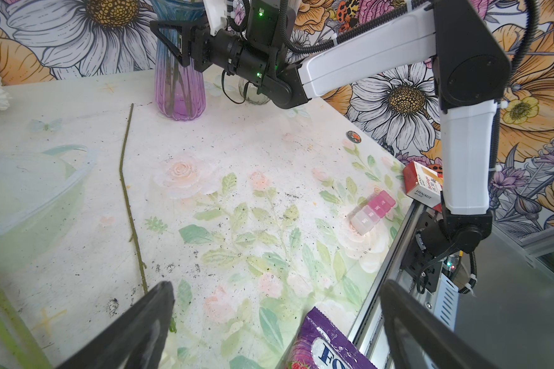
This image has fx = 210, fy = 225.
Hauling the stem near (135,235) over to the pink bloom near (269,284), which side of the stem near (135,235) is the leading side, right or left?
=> right
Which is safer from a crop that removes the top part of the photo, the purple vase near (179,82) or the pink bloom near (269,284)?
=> the pink bloom
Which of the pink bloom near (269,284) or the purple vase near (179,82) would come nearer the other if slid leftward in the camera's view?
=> the pink bloom
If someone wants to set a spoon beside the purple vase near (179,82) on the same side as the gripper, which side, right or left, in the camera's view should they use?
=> right
